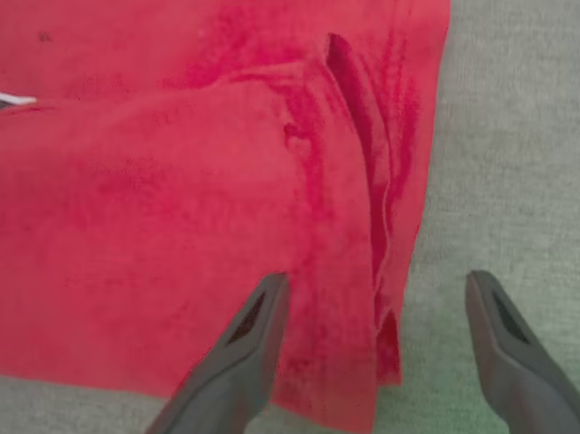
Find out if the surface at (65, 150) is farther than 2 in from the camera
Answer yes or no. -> yes
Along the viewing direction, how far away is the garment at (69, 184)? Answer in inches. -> 5.7 in
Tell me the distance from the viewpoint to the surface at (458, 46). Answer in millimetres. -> 153 mm
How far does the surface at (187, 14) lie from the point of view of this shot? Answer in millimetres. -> 167 mm
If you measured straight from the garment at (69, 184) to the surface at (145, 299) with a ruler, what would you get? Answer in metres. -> 0.042 m
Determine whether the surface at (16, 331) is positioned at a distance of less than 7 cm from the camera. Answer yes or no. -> no
